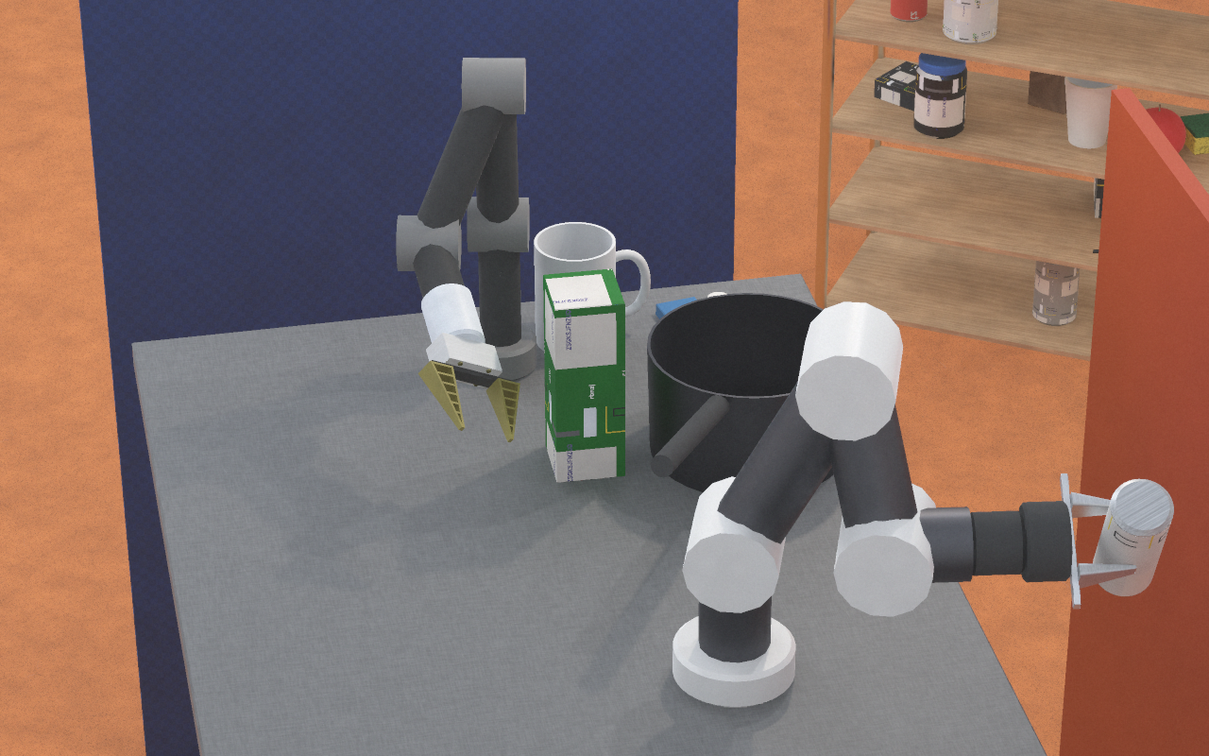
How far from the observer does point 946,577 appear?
2.965 metres

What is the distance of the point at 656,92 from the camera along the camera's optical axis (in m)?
3.984

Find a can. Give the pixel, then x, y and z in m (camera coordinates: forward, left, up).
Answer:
(1134, 534), at (2.916, -0.441, -0.130)

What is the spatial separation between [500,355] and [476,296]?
1.813ft

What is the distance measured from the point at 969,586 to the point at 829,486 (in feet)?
4.276

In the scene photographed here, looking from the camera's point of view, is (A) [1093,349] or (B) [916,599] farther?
(A) [1093,349]

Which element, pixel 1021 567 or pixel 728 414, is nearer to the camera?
pixel 1021 567

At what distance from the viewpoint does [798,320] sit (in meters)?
3.463

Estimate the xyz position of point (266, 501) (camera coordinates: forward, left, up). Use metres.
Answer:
(3.359, 0.323, -0.118)

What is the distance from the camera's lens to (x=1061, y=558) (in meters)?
2.951

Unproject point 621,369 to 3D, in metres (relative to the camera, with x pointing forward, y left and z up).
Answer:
(3.331, -0.016, 0.008)

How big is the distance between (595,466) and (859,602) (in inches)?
19.23

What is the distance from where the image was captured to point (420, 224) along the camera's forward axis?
11.120 ft

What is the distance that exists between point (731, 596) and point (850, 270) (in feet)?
7.814

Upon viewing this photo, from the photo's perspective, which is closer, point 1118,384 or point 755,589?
point 755,589

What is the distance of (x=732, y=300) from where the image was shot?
346.8cm

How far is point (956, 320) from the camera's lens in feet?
17.149

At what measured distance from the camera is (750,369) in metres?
3.507
